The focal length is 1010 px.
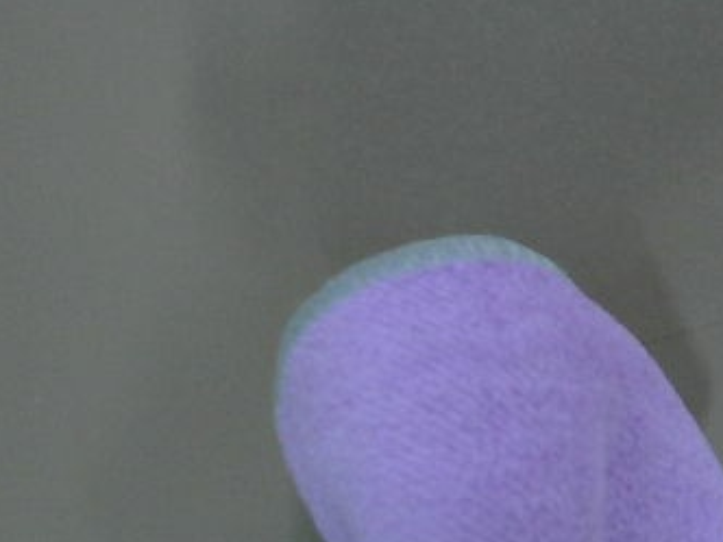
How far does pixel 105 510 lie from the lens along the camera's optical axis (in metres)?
0.268

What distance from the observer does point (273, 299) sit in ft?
0.825

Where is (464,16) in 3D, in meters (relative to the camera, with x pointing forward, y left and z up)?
(0.232, -0.024, 0.059)

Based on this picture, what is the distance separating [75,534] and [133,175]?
0.319 ft

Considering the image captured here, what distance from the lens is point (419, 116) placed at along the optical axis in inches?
9.38

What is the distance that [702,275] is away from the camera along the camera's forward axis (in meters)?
0.234

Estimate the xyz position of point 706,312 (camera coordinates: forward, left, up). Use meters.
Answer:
(0.235, -0.081, -0.010)

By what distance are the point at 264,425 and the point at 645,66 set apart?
0.128 meters

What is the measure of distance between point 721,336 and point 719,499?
0.191ft

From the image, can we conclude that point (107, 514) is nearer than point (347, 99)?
No

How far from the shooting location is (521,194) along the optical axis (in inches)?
9.34

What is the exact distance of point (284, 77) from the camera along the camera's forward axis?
24.2 centimetres

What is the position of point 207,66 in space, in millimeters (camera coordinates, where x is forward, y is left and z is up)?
(244, 37, 50)

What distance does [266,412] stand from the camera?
25.7 centimetres

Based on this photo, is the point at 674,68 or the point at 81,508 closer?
the point at 674,68

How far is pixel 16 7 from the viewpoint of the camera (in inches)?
9.81

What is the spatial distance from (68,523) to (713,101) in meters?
0.194

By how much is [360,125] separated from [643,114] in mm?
66

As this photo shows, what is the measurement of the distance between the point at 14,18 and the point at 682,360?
7.18 inches

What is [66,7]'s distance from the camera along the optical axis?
0.247 meters
